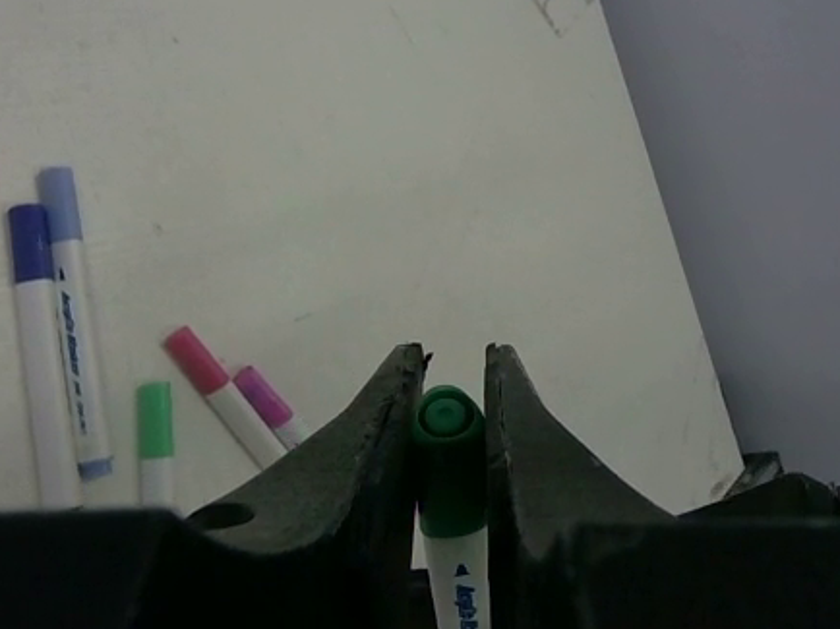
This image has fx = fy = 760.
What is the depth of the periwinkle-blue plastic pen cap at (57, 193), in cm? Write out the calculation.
True size ≈ 3.0 cm
Opposite edges: (53, 167), (65, 241)
Apparent size = √((65 - 53)² + (241 - 167)²) = 75 px
Depth = focal length · true size / apparent size = 760 · 3.0 / 75 = 30.4 cm
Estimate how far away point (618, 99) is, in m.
0.667
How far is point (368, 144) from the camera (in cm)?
43.7
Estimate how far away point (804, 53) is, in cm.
63.9
